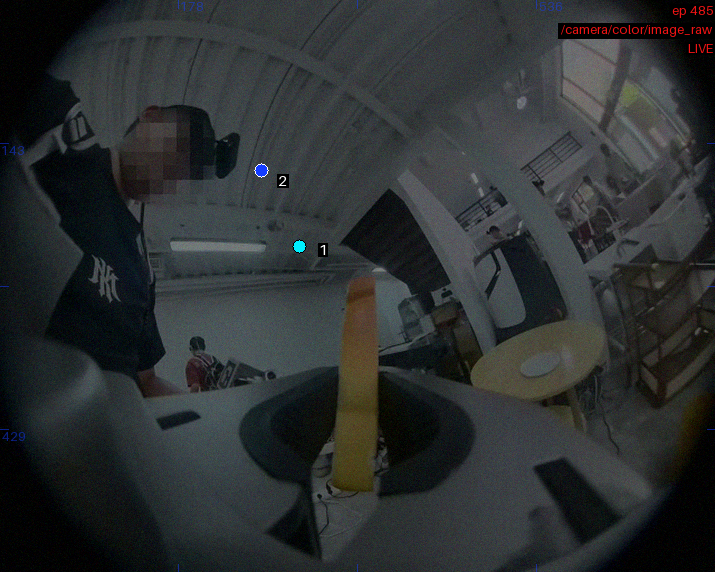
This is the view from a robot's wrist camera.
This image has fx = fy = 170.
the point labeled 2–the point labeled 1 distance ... 1.5 metres
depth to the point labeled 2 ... 1.4 metres
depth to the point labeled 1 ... 2.9 metres
